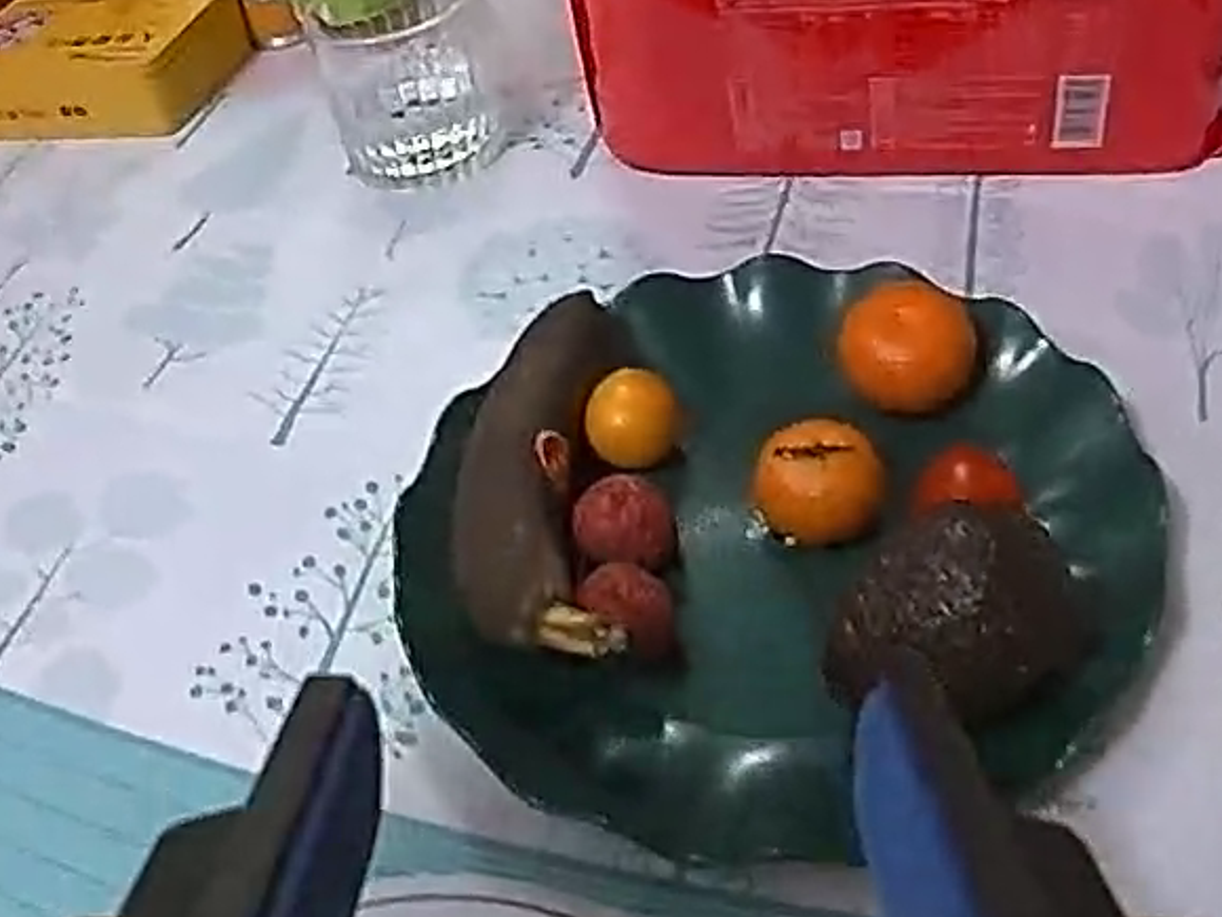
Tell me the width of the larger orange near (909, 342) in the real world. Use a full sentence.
The real width of the larger orange near (909, 342) is roughly 4.7 cm.
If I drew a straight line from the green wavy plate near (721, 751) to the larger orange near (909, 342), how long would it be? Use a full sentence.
The straight-line distance between the green wavy plate near (721, 751) and the larger orange near (909, 342) is 15.2 cm.
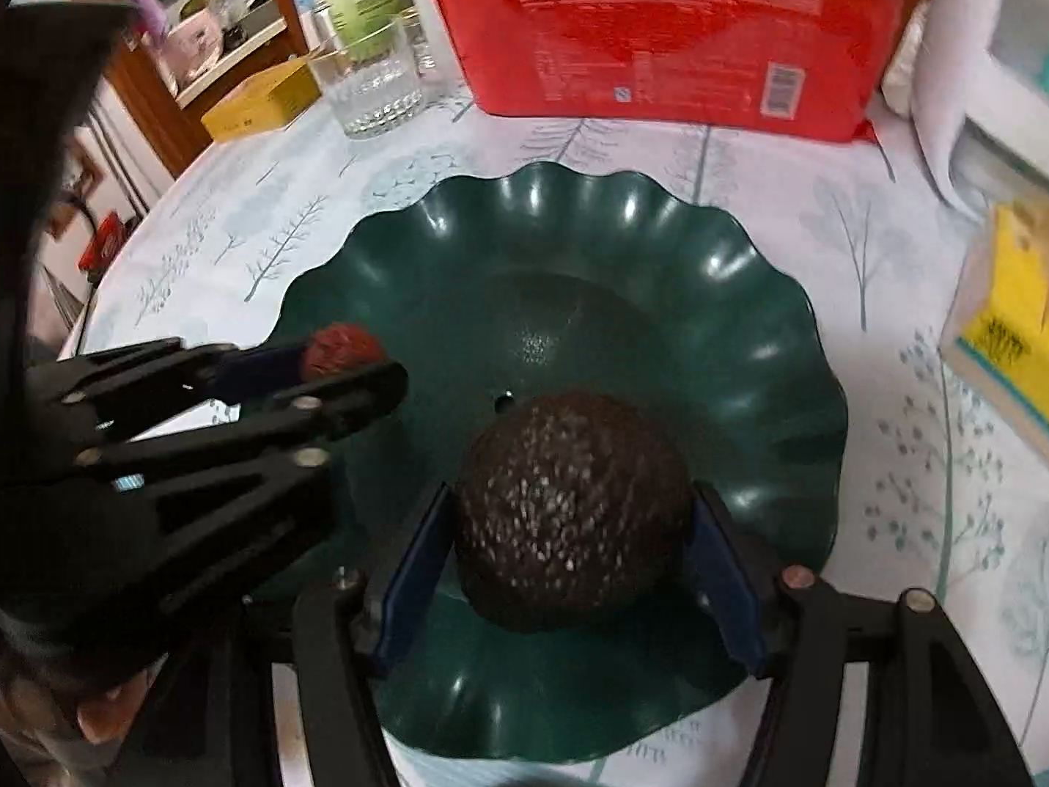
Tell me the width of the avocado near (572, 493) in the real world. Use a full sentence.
The real width of the avocado near (572, 493) is roughly 5.7 cm.
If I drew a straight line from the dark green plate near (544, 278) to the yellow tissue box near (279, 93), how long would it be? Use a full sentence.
The straight-line distance between the dark green plate near (544, 278) and the yellow tissue box near (279, 93) is 41.6 cm.
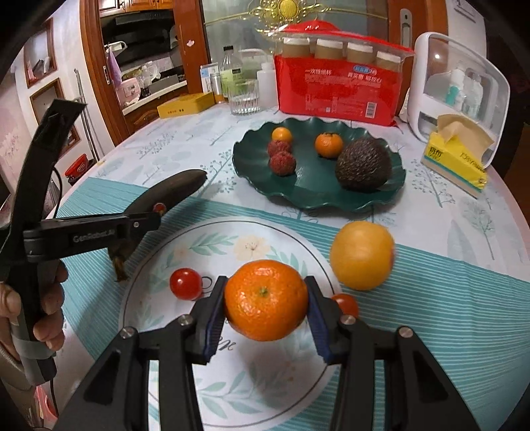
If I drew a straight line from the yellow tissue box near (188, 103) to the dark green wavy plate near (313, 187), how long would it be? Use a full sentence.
The straight-line distance between the yellow tissue box near (188, 103) and the dark green wavy plate near (313, 187) is 51.0 cm.
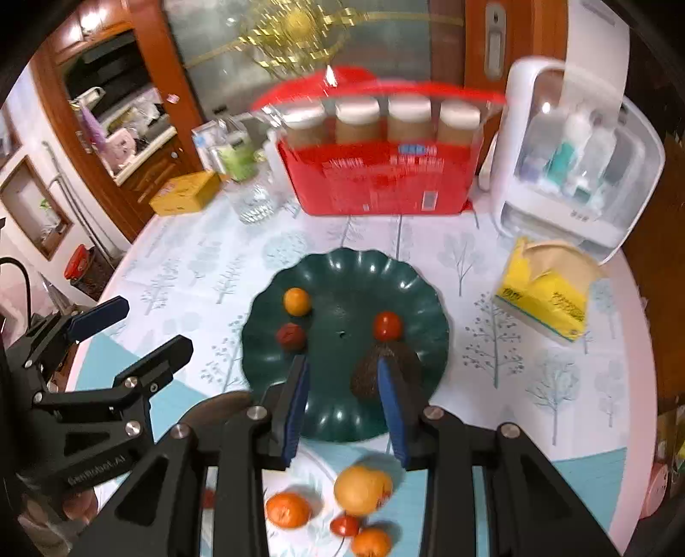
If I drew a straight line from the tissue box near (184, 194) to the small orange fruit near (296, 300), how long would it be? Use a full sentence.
The straight-line distance between the tissue box near (184, 194) and the small orange fruit near (296, 300) is 41.8 cm.
